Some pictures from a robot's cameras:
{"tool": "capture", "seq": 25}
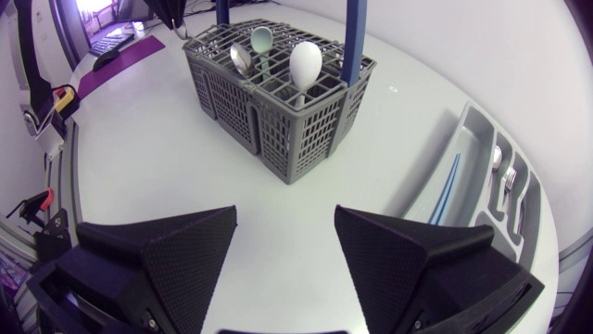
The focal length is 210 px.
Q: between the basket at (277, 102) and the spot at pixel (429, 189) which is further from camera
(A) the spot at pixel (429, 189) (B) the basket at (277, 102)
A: A
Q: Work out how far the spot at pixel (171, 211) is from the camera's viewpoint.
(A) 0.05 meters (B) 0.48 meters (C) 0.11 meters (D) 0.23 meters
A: D
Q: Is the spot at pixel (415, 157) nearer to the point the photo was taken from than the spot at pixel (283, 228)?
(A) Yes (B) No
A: B
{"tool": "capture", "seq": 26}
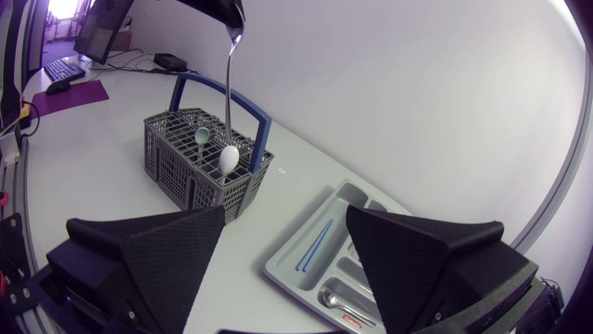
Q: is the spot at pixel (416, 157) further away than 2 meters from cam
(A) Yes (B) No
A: B
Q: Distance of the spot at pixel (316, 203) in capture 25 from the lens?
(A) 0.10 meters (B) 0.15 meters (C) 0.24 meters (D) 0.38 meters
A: C
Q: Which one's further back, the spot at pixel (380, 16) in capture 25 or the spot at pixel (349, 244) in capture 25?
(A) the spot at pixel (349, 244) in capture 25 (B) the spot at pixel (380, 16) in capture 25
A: B
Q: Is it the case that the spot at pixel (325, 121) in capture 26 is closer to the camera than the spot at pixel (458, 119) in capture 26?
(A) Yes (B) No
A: B
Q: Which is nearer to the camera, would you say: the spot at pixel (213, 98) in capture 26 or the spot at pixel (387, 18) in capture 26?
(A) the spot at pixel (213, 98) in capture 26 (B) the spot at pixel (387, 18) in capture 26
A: B
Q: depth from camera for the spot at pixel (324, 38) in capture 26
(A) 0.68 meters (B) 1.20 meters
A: A
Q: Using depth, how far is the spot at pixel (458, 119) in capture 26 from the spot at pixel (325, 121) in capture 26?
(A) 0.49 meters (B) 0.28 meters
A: A
